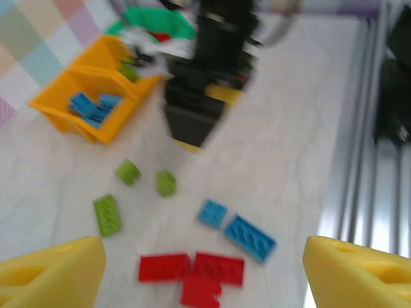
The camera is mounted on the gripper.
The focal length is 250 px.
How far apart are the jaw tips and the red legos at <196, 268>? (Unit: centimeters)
25
